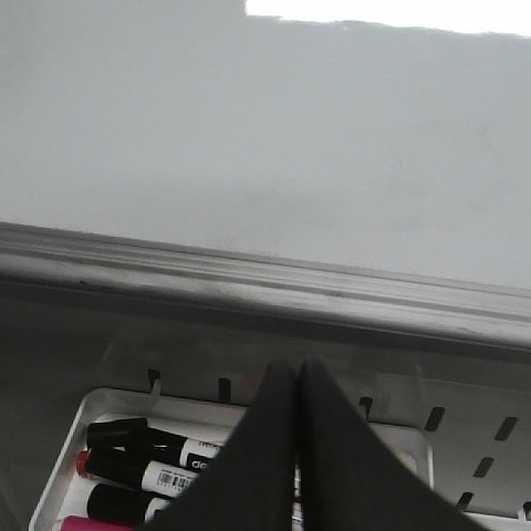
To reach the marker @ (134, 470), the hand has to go left.
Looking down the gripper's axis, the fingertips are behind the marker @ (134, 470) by 13 cm.
